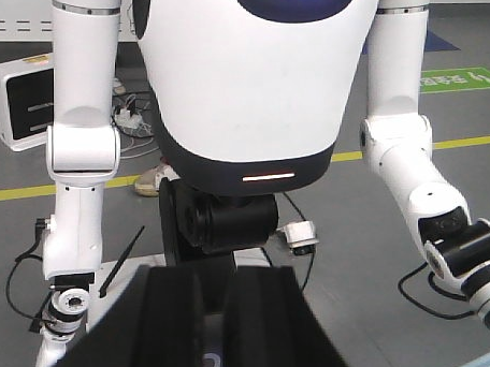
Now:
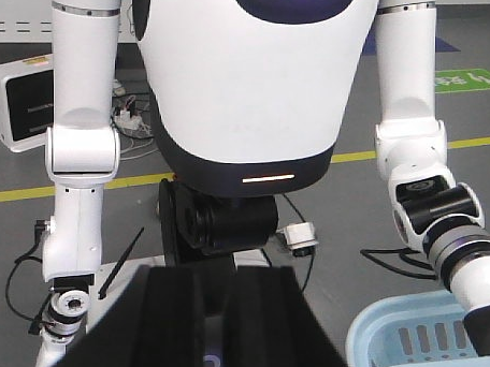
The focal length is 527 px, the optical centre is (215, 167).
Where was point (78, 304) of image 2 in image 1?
[79, 302]
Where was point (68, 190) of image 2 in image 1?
[68, 188]
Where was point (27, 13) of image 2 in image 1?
[27, 12]
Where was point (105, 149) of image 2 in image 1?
[106, 148]
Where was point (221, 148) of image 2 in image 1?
[221, 147]
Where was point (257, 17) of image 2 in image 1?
[257, 16]
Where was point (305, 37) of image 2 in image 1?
[305, 35]
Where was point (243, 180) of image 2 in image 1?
[243, 179]
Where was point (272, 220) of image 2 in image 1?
[272, 219]
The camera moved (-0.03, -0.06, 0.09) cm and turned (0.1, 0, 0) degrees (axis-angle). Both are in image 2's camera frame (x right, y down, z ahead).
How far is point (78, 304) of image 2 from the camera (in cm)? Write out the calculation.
Same point in image 1: (79, 302)
Lens distortion: small
Corrected for the turn = (79, 302) rotated by (-0.1, 0, 0) degrees = (79, 303)
Shift in x = 79 - 78 = 1 px, too small to triangulate
Depth ≈ 85.3 cm
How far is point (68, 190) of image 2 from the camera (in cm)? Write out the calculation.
Same point in image 1: (68, 188)
Lens distortion: small
Corrected for the turn = (68, 188) rotated by (-0.1, 0, 0) degrees = (68, 189)
Shift in y = 189 - 190 = -1 px, too small to triangulate
Depth ≈ 74.5 cm
